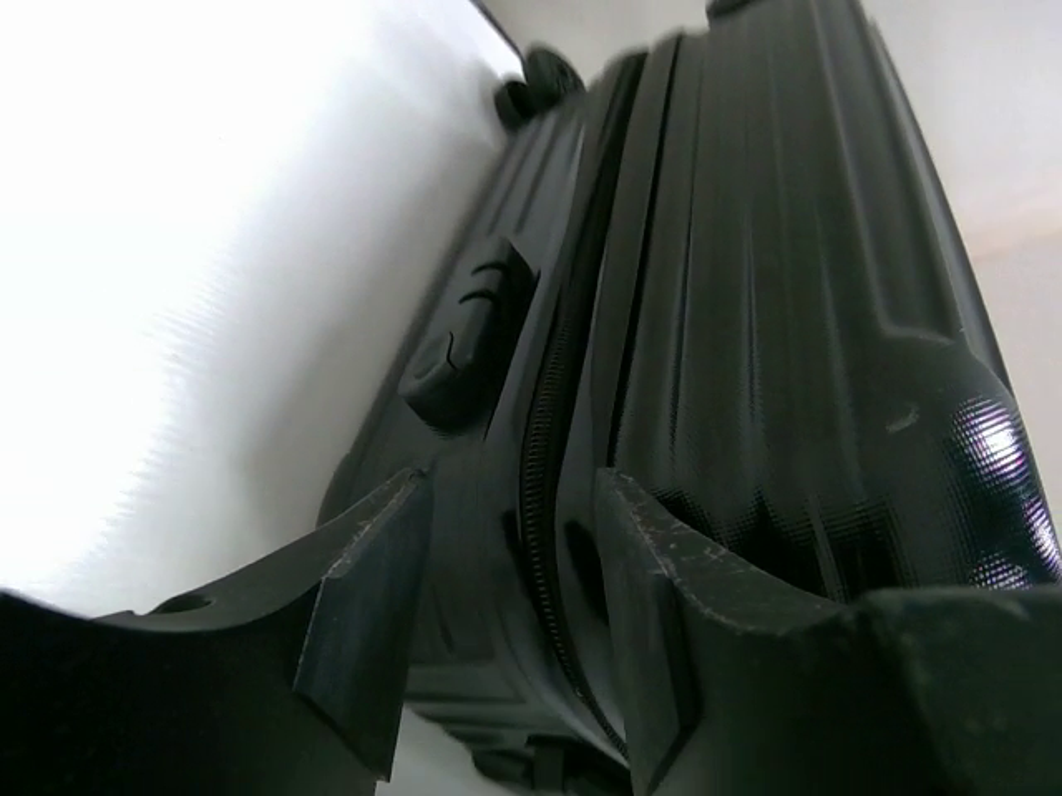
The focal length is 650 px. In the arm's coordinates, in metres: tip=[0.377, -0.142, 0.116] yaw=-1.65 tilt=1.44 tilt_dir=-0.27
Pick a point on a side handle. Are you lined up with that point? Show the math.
Side handle: pixel (465, 340)
Spot straight below the gripper: (235, 545)
Error right in the image ~ 0.018 m
Error up in the image ~ 0.058 m
Image right, in the arm's axes = (cos(yaw), sin(yaw)) = (cos(-1.65), sin(-1.65)) = (-0.079, -0.997)
Image up, in the arm's axes = (-sin(yaw), cos(yaw)) = (0.997, -0.079)
Move = error right * image right + error up * image up = 0.018 * (-0.079, -0.997) + 0.058 * (0.997, -0.079) = (0.056, -0.023) m
Goal = tip + move = (0.377, -0.142) + (0.056, -0.023) = (0.433, -0.165) m
Length of the move = sqrt(0.056**2 + (-0.023)**2) = 0.061 m
Lined up (within 0.02 m)? 0.061 >= 0.02, so no
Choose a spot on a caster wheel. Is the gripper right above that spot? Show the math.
Caster wheel: pixel (541, 75)
Spot straight below the gripper: (235, 545)
Error right in the image ~ 0.116 m
Error up in the image ~ 0.317 m
Image right, in the arm's axes = (cos(yaw), sin(yaw)) = (cos(-1.65), sin(-1.65)) = (-0.079, -0.997)
Image up, in the arm's axes = (-sin(yaw), cos(yaw)) = (0.997, -0.079)
Move = error right * image right + error up * image up = 0.116 * (-0.079, -0.997) + 0.317 * (0.997, -0.079) = (0.307, -0.141) m
Goal = tip + move = (0.377, -0.142) + (0.307, -0.141) = (0.684, -0.283) m
Length of the move = sqrt(0.307**2 + (-0.141)**2) = 0.338 m
Lined up (within 0.02 m)? 0.338 >= 0.02, so no
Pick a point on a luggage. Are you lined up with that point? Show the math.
Luggage: pixel (780, 299)
Spot straight below the gripper: (235, 545)
Error right in the image ~ 0.035 m
Error up in the image ~ 0.046 m
Image right, in the arm's axes = (cos(yaw), sin(yaw)) = (cos(-1.65), sin(-1.65)) = (-0.079, -0.997)
Image up, in the arm's axes = (-sin(yaw), cos(yaw)) = (0.997, -0.079)
Move = error right * image right + error up * image up = 0.035 * (-0.079, -0.997) + 0.046 * (0.997, -0.079) = (0.043, -0.039) m
Goal = tip + move = (0.377, -0.142) + (0.043, -0.039) = (0.420, -0.181) m
Length of the move = sqrt(0.043**2 + (-0.039)**2) = 0.058 m
Lined up (within 0.02 m)? 0.058 >= 0.02, so no
